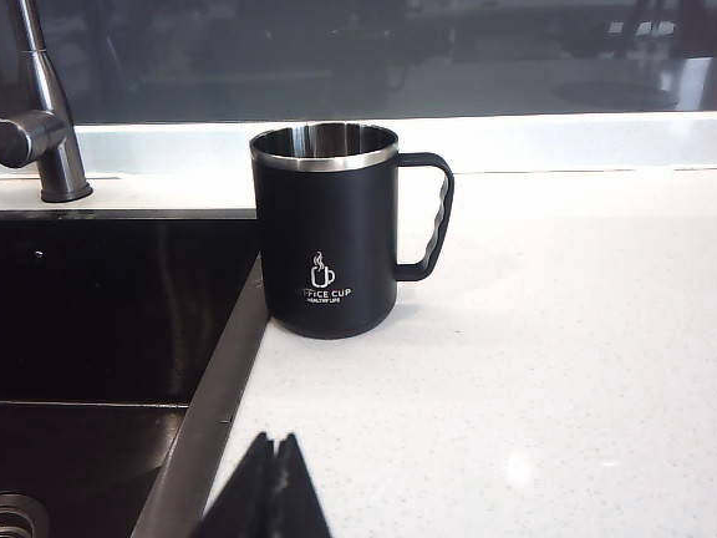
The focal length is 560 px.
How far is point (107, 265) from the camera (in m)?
0.520
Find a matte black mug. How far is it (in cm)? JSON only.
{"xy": [323, 177], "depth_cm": 28.6}
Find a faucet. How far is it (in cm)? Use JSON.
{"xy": [41, 133], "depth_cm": 51.2}
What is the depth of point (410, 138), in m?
0.591
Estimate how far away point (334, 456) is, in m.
0.249
